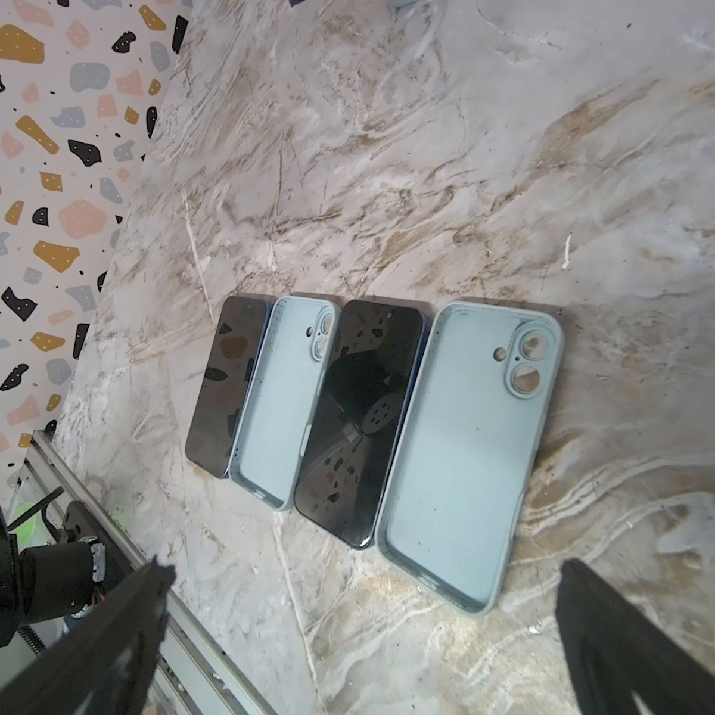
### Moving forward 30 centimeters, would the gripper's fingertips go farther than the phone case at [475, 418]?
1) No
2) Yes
2)

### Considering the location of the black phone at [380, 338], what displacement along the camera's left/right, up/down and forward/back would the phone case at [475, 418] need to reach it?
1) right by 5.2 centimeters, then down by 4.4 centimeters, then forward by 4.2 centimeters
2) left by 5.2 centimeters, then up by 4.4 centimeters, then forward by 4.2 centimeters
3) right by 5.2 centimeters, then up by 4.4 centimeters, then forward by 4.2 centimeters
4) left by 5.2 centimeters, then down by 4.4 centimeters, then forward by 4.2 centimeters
2)

